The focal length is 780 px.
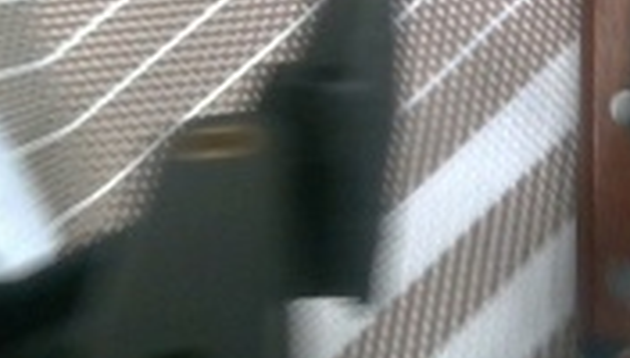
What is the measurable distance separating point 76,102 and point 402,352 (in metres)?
0.072

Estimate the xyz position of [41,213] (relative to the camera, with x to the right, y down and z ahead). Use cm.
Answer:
(-4.5, 0.5, 14.4)

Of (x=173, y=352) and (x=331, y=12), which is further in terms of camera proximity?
(x=331, y=12)

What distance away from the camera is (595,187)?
123 mm

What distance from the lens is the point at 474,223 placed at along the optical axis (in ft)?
0.433

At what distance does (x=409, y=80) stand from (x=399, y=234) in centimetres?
2.7

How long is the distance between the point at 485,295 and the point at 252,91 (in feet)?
0.177

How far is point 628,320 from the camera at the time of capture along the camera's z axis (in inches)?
4.76

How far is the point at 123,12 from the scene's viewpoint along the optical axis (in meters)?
0.147

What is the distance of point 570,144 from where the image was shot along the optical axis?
13.0 centimetres

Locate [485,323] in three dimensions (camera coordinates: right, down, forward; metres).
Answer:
(0.029, 0.024, 0.130)

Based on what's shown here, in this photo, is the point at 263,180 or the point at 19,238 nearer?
the point at 263,180

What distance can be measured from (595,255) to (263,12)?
0.072m

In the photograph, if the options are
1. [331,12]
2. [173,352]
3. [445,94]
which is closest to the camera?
[173,352]

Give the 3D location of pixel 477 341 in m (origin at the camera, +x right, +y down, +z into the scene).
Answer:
(0.027, 0.027, 0.130)

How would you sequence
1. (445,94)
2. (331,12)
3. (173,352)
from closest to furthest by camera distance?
(173,352) < (331,12) < (445,94)

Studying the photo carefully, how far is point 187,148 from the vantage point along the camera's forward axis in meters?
0.081

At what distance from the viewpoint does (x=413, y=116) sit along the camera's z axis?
0.445 ft

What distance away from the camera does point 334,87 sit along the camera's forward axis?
3.12 inches

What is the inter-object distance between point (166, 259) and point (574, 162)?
0.084 meters

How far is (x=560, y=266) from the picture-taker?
12.9 cm

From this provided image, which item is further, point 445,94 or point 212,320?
point 445,94

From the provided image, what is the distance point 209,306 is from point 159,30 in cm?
9.3
